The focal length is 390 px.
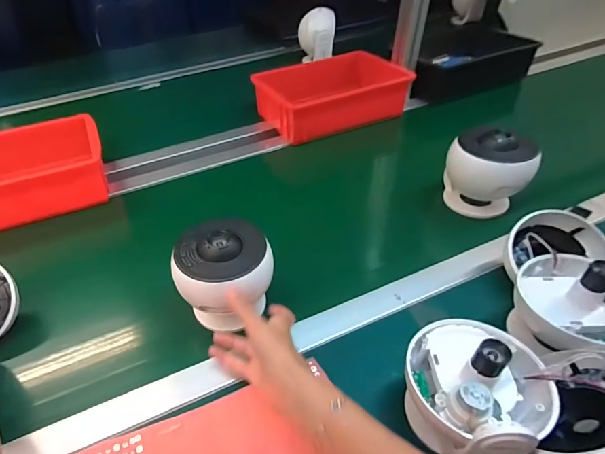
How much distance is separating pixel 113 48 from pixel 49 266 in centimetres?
205.9

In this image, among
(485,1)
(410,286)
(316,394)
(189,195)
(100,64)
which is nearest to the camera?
(316,394)

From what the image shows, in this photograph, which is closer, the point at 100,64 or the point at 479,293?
the point at 479,293

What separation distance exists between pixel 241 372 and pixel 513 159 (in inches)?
18.58

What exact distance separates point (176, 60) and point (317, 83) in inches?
66.88

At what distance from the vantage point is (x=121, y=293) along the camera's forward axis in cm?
80.4

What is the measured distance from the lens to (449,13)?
5.156ft

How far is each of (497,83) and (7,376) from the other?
124.1cm

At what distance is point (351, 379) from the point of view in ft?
1.412

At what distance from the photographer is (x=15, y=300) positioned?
1.459ft

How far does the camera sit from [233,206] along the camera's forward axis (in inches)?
36.87

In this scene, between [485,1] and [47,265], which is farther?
[485,1]

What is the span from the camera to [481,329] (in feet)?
1.300

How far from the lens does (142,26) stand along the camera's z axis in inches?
95.15

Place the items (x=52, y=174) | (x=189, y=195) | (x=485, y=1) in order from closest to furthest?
(x=52, y=174)
(x=189, y=195)
(x=485, y=1)

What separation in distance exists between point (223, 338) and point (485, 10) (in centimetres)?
143.5

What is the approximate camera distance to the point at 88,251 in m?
0.773

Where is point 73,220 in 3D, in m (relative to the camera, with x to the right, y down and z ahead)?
(-0.468, -0.013, 0.756)

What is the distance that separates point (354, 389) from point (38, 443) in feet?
1.196

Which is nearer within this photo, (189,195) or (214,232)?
(214,232)

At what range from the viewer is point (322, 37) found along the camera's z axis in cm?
114.2

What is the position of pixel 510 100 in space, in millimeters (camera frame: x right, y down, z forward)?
(533, -322, 1141)

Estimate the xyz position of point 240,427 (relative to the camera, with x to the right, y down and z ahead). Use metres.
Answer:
(-0.061, 0.193, 0.361)
